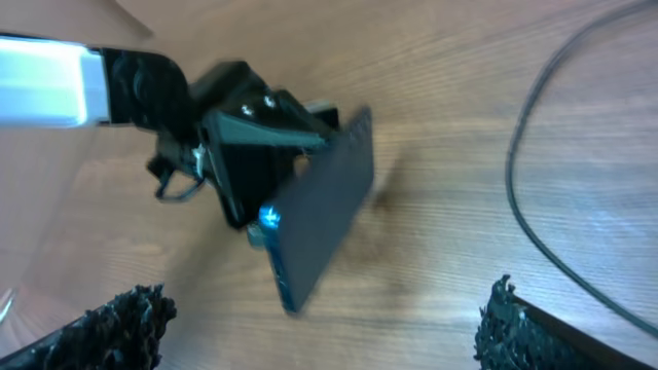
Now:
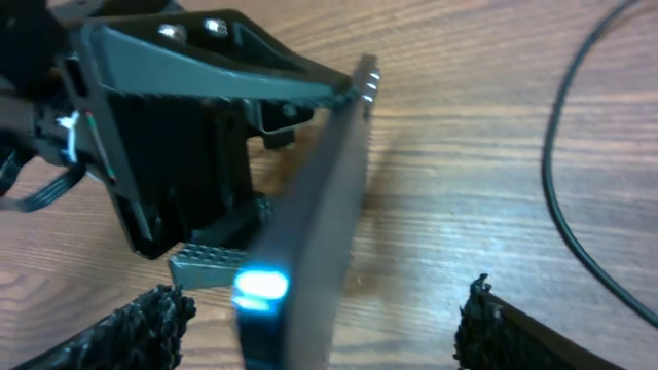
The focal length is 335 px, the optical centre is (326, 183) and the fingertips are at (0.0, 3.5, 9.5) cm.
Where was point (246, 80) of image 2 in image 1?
[282, 137]
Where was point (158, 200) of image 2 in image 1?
[242, 196]
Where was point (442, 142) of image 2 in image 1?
[439, 151]
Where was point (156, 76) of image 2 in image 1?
[241, 136]
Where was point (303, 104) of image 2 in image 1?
[307, 144]
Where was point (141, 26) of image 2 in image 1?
[234, 107]
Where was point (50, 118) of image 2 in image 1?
[188, 152]
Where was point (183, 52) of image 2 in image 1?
[253, 123]
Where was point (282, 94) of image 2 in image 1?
[299, 143]
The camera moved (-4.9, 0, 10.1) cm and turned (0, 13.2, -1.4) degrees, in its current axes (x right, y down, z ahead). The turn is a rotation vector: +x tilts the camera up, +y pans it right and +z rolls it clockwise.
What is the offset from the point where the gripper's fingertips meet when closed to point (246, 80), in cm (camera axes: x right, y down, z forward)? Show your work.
Same point in image 1: (282, 137)
Lens distortion: small
Corrected for the turn = (282, 137) rotated by (0, -13.2, 1.4) degrees = (201, 132)
Disparity in y = 132 - 80 = 52 px
Pixels from centre = 132 - 183 = -51 px
Depth = (focal length · move down - pixels from centre · move ahead) / disparity = (335 · 0 - (-51) · 10.1) / 52 = (0 - (-515.1)) / 52 = 515.1 / 52 = 9.9 cm
Right of the camera = (x - centre x) · depth / focal length = (246 - 326) · 9.9 / 335 = -2.4 cm
Down from the camera = (y - centre y) · depth / focal length = (80 - 183) · 9.9 / 335 = -3.0 cm
Offset = (right, down, depth) - fingertips = (-2.4, -3.0, 9.9) - (0.0, 3.5, 9.5) = (-2.4, -6.5, 0.4) cm
Is that point where the fingertips would close? no
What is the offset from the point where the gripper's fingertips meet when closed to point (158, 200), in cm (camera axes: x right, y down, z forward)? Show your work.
Same point in image 1: (242, 196)
Lens distortion: small
Corrected for the turn = (242, 196) rotated by (0, -13.2, 1.4) degrees = (153, 194)
Disparity in y = 194 - 200 = -6 px, too small to triangulate
Estimated depth ≈ 14.9 cm
Right of the camera = (x - centre x) · depth / focal length = (158 - 326) · 14.9 / 335 = -7.5 cm
Down from the camera = (y - centre y) · depth / focal length = (200 - 183) · 14.9 / 335 = 0.8 cm
Offset = (right, down, depth) - fingertips = (-7.5, 0.8, 14.9) - (0.0, 3.5, 9.5) = (-7.5, -2.7, 5.4) cm
Is that point where the fingertips would close? no
